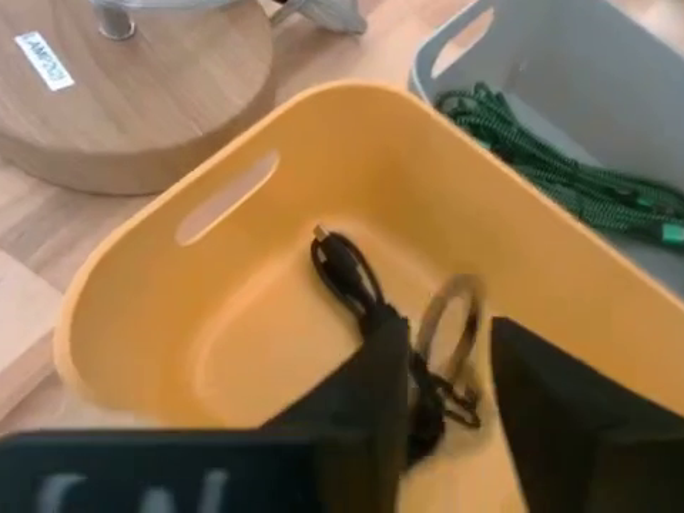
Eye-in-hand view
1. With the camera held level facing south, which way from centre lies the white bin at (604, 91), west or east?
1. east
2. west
2
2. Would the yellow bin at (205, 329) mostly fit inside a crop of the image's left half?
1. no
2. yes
2
